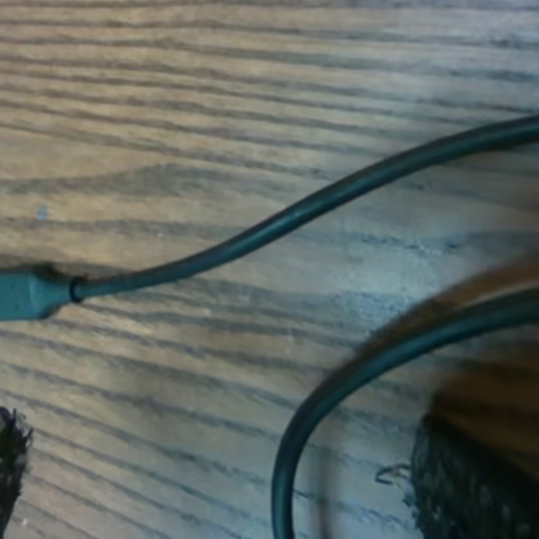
In its own frame, the gripper should go toward the plug by 5.4cm to the left and 0.4cm up.
Measured along the approach axis, the fingertips are short of the plug by 4.7cm.
